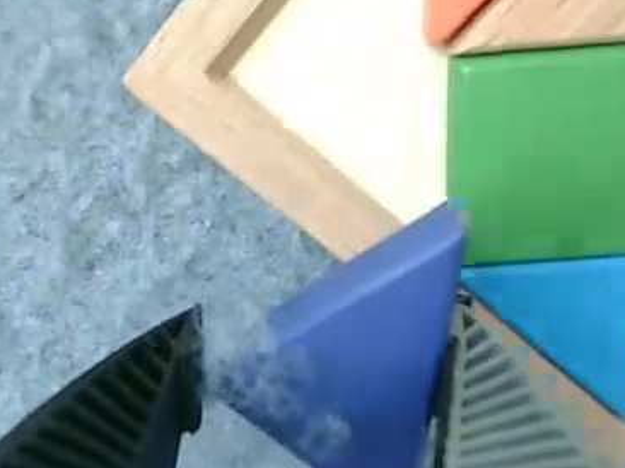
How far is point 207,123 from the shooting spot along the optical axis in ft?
0.410

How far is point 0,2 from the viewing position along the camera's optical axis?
0.120 m

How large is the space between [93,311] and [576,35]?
3.76 inches

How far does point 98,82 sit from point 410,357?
0.220ft

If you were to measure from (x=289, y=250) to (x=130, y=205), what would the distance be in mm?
29

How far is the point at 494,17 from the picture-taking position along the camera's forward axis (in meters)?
0.115

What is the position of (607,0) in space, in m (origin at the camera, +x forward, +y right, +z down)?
(0.114, 0.042, -0.034)

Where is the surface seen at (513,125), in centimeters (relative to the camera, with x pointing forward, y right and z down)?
(12.0, 3.1, -1.7)

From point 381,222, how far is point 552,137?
0.031m

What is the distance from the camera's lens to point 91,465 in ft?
0.302

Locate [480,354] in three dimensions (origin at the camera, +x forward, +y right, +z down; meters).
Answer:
(0.112, 0.024, 0.017)

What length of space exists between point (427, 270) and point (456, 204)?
0.77 inches

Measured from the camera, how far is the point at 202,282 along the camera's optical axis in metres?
0.142

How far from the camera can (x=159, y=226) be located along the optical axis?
137mm

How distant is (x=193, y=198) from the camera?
13.5 centimetres

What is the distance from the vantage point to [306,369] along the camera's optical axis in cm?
11.5

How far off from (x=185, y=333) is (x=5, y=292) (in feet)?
0.145

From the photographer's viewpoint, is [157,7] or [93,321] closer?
[157,7]

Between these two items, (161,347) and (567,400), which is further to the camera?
(567,400)

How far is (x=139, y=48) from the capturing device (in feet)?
0.406

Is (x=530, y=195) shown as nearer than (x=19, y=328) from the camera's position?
Yes
